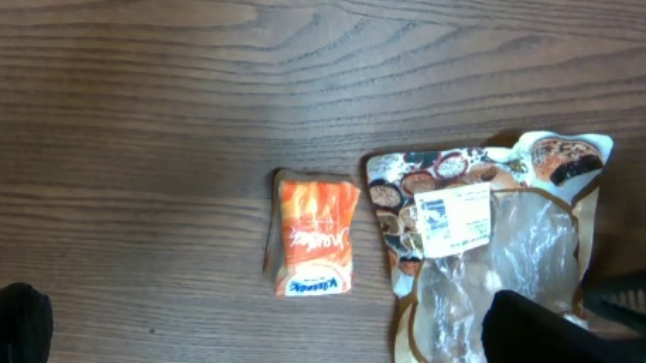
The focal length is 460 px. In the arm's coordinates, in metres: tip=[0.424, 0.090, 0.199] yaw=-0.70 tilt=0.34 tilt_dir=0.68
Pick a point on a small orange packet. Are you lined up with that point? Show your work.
Small orange packet: pixel (315, 197)
Spot straight below the gripper: (240, 161)
Gap right in the image ≈ 0.045 m
Gap up in the image ≈ -0.017 m
Image right, in the arm's axes = (cos(yaw), sin(yaw)) = (cos(-0.70), sin(-0.70)) = (0.765, -0.644)
Image up, in the arm's axes = (-sin(yaw), cos(yaw)) = (0.644, 0.765)
Move = gap right × image right + gap up × image up = 0.045 × (0.765, -0.644) + (-0.017) × (0.644, 0.765) = (0.023, -0.042) m
Goal = tip + move = (0.424, 0.090) + (0.023, -0.042) = (0.447, 0.048) m
Length of the move = √(0.023² + (-0.042)²) = 0.048 m
Lined up (within 0.02 m)? 0.048 ≥ 0.02, so no
